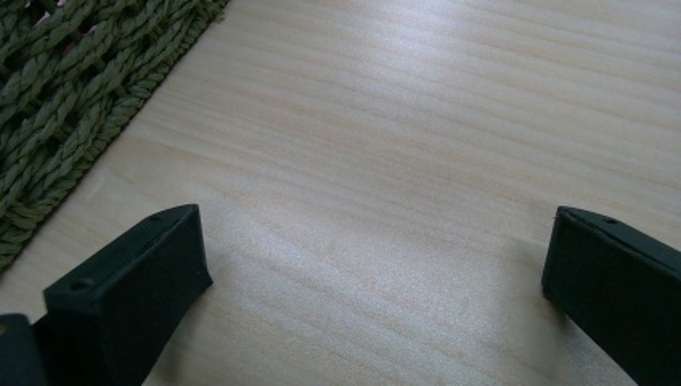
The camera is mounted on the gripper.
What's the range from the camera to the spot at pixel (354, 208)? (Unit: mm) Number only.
107
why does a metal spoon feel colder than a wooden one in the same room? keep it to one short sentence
metal conducts heat away from your hand faster than wood does.
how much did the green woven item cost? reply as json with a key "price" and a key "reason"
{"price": null, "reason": "can't tell the price from a photo"}
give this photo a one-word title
gripper
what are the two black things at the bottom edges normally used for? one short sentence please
they're gripper fingers, used for grasping and holding objects.
